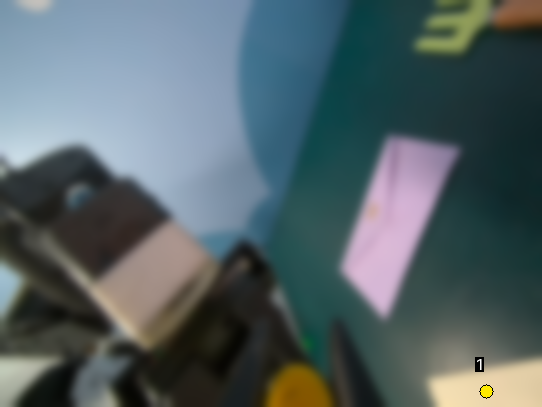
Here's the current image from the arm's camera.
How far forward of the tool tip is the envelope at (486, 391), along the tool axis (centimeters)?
I'd say 5.9 cm.
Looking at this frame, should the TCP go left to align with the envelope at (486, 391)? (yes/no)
No
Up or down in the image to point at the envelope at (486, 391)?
It's down.
